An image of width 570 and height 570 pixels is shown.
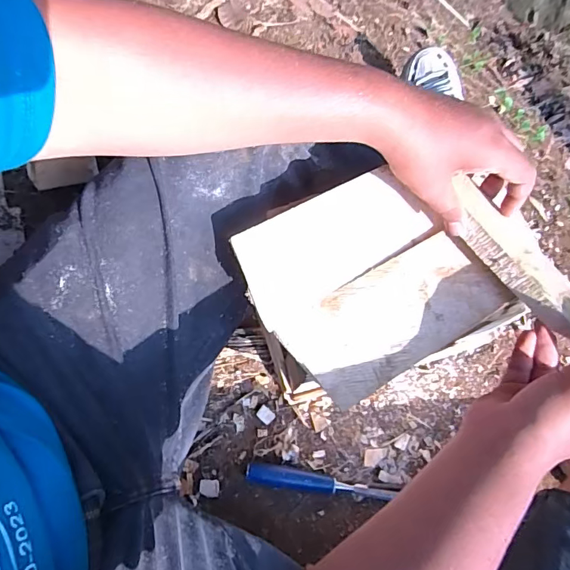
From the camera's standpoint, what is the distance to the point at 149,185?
15.85 inches

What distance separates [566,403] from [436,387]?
1.052 feet

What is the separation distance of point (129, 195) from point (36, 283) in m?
0.11

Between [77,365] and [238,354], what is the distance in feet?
0.81

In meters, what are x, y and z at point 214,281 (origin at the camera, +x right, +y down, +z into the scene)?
(-0.070, -0.003, 0.437)

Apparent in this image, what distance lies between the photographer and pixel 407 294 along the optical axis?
392 millimetres

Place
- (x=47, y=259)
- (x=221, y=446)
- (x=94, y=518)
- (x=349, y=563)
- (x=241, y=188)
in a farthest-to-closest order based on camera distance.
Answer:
(x=221, y=446) > (x=241, y=188) > (x=47, y=259) > (x=94, y=518) > (x=349, y=563)

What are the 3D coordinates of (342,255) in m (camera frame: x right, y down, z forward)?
(0.052, -0.027, 0.402)

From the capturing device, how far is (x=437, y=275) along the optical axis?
40.4 centimetres

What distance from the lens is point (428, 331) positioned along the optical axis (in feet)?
1.24

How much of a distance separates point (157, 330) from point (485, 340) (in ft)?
1.30

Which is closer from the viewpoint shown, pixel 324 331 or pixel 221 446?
pixel 324 331

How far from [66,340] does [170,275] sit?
10.1cm

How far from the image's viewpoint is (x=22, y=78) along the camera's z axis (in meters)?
0.21

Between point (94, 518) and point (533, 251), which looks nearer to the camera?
point (94, 518)

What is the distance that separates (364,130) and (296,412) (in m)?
0.38

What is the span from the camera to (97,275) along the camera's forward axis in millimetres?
382

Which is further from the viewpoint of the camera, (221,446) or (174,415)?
(221,446)

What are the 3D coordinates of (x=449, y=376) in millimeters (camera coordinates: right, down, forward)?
(234, 130, 628)

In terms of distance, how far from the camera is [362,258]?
1.324 feet

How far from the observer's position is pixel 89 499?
30.9 cm

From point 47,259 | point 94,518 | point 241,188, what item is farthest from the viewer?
point 241,188

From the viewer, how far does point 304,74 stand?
28.4 centimetres
